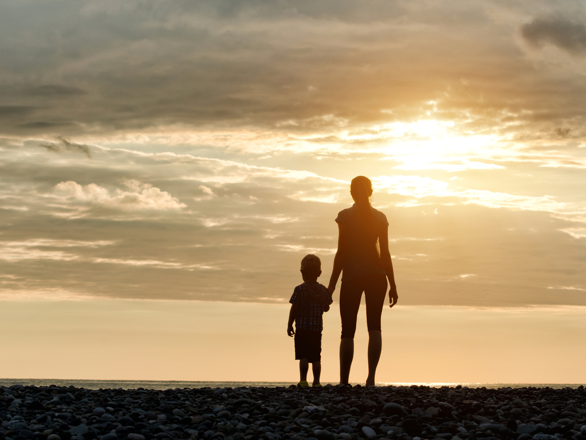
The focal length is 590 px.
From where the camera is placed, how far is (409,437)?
639 centimetres

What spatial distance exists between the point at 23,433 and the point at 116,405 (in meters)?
1.81

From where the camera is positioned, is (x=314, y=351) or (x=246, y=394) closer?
(x=246, y=394)

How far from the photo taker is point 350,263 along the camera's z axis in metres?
10.4

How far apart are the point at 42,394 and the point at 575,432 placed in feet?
26.1

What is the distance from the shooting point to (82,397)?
9410 mm

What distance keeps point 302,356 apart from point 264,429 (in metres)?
4.52

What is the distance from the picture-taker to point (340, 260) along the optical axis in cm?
1045

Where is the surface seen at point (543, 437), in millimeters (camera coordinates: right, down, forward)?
(2656, 2298, 6179)

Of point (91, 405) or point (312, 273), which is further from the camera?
point (312, 273)

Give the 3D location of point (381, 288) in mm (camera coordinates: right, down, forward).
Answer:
(1557, 1211, 10309)

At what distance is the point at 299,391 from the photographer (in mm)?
9702

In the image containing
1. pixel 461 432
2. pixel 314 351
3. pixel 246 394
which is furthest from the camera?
pixel 314 351

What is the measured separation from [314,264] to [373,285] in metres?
1.55

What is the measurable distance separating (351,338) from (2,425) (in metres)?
5.54

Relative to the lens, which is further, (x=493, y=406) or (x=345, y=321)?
(x=345, y=321)

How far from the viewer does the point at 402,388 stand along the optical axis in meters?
9.62

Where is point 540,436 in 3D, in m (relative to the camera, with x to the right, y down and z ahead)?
(2.63, 2.29, 6.20)

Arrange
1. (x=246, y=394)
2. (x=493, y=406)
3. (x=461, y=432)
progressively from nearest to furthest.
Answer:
(x=461, y=432), (x=493, y=406), (x=246, y=394)

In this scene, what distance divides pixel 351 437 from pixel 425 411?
4.82ft

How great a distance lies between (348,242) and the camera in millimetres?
10425

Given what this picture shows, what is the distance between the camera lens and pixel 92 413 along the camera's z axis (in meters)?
7.85

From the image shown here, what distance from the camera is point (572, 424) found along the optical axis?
670 centimetres
